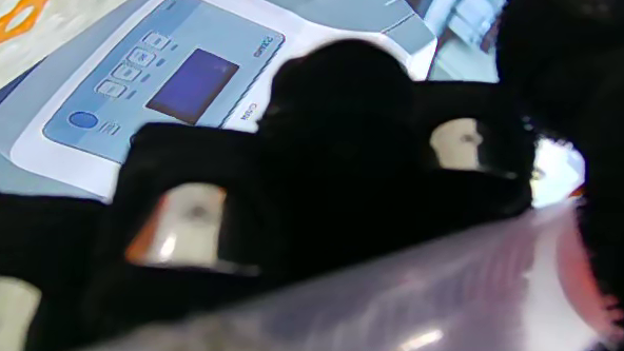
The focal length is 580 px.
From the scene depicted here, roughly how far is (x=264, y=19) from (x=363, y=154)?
0.847 metres

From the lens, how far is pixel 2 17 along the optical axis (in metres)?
0.226

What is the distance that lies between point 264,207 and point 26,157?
1.985 feet

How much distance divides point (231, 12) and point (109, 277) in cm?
83.1

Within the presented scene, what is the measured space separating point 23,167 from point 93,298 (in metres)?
0.598

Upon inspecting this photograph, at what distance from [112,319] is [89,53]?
689 millimetres

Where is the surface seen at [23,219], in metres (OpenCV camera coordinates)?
(-0.040, 0.006, 0.079)

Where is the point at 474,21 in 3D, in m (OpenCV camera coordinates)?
(0.352, -0.336, 1.239)

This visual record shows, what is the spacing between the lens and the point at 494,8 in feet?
4.170

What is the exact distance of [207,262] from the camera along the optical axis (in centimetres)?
7.3

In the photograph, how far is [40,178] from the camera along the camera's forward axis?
1.983 ft

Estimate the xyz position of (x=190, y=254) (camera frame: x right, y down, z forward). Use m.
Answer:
(-0.015, 0.010, 0.073)

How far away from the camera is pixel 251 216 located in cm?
7.8

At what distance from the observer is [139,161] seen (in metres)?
0.082

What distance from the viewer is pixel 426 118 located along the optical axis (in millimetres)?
85

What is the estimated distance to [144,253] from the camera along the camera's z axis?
7.2cm

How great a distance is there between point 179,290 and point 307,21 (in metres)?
0.916

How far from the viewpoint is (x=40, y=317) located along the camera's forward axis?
70 mm
